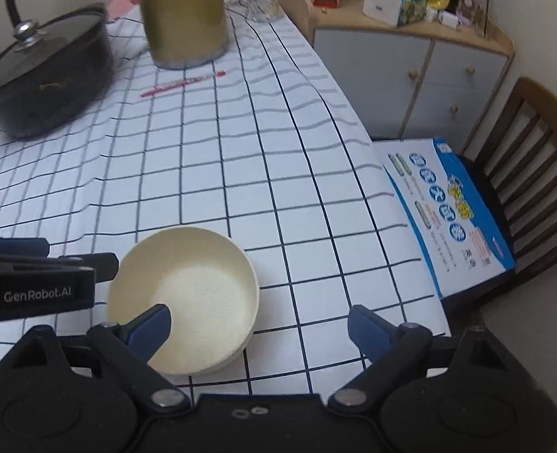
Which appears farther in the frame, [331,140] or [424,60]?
[424,60]

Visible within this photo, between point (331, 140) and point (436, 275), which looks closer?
point (331, 140)

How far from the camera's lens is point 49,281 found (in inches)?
4.45

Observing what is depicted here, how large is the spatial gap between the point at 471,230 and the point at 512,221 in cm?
19.1

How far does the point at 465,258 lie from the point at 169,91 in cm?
66.3

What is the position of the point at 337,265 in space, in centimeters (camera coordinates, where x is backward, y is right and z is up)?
(-27.3, 5.3, -3.4)

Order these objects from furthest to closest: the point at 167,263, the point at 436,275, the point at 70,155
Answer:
the point at 436,275 > the point at 70,155 > the point at 167,263

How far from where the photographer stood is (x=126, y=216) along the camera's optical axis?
0.295 meters

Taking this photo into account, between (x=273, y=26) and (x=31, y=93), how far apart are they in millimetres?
453

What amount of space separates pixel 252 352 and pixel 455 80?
0.797 m

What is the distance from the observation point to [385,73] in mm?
610

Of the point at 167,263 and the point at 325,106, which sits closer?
the point at 167,263

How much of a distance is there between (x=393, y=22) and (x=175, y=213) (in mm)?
570

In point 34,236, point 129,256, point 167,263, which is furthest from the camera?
point 34,236

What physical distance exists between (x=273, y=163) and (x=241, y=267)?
14.5 centimetres

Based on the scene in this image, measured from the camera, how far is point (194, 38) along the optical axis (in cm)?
40.8

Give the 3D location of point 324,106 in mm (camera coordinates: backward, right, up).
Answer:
(-372, 59, 153)

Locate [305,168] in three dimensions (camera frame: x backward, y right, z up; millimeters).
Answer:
(-330, 29, 63)

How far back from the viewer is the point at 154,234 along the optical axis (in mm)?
220

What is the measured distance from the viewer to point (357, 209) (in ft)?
0.997

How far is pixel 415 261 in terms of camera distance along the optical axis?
10.83 inches

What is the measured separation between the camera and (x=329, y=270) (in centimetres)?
27.0

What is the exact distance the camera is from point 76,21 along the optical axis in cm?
33.8
